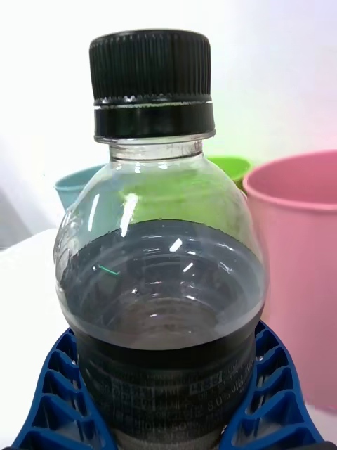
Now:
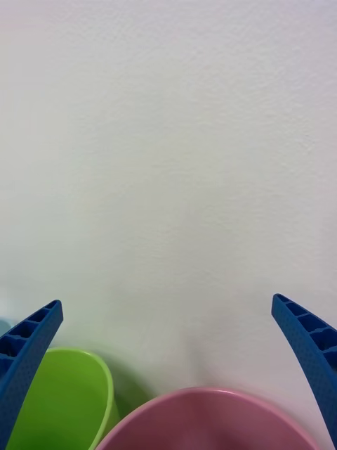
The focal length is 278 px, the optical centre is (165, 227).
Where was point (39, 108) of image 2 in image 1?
out of view
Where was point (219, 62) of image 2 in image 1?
out of view
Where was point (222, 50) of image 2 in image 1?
out of view
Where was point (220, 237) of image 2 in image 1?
out of view
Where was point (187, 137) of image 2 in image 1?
out of view
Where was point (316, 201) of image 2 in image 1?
out of view
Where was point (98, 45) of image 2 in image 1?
out of view
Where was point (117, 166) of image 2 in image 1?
out of view
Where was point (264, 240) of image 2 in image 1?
out of view
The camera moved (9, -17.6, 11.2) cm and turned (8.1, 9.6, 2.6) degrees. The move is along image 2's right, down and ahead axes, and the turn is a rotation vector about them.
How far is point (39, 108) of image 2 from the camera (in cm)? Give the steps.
In image 1: out of view, so can't triangulate
Estimated depth ≈ 24.0 cm
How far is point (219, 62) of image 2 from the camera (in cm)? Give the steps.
In image 1: out of view, so can't triangulate
Estimated depth ≈ 16.1 cm
